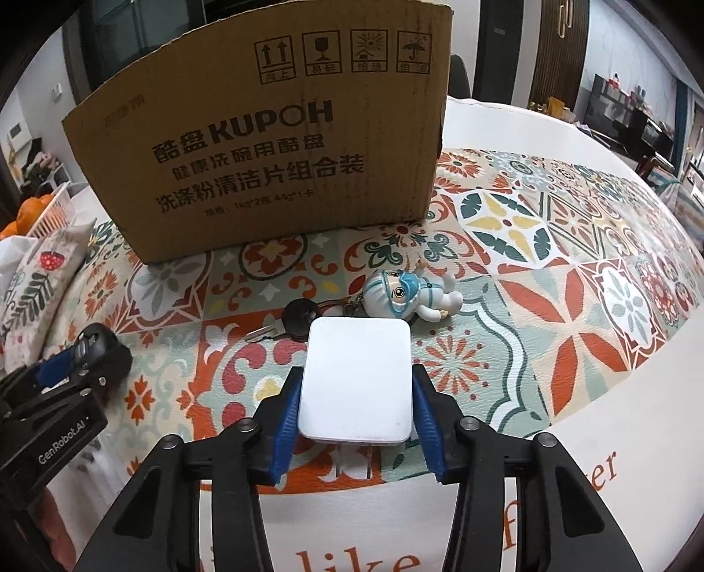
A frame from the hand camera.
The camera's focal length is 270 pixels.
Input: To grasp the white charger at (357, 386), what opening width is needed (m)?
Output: My estimate is 0.043 m.
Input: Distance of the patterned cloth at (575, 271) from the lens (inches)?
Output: The patterned cloth at (575, 271) sits about 6.2 in away.
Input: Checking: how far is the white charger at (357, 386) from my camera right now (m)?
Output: Around 0.102 m.
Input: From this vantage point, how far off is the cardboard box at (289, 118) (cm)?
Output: About 10.8 cm.
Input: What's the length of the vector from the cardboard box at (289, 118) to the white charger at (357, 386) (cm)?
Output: About 12.8 cm.
